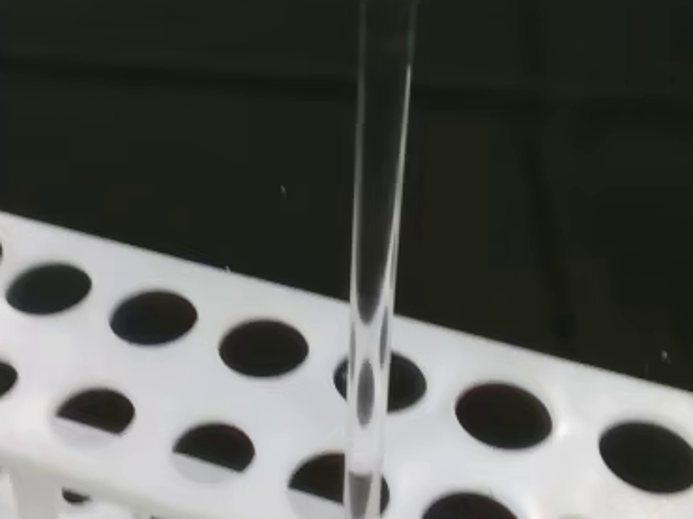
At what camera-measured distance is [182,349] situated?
0.876 ft

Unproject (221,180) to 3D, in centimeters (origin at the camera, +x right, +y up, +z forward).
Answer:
(-5.0, 3.2, 45.4)

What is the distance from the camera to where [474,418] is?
1.143 ft

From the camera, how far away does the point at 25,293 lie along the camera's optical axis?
28.6cm

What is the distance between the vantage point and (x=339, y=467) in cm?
25.5

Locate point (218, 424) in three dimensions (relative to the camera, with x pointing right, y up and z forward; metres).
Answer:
(-0.029, -0.037, 0.256)

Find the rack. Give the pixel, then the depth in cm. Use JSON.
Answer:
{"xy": [210, 401], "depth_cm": 25.7}

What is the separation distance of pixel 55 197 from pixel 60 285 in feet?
0.52

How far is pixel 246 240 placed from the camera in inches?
16.89

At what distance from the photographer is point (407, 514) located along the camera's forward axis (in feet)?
0.78

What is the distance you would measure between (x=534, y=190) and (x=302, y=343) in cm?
20.9

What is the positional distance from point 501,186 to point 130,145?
0.499ft

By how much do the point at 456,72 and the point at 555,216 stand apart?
0.10 m

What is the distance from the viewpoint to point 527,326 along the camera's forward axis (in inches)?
15.97

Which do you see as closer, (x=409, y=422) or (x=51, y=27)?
(x=409, y=422)

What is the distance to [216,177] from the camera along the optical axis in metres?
0.46

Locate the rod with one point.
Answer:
[392, 44]

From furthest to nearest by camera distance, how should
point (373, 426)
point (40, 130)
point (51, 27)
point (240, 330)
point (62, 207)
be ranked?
point (51, 27) → point (40, 130) → point (62, 207) → point (240, 330) → point (373, 426)

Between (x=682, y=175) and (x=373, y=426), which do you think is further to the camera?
(x=682, y=175)
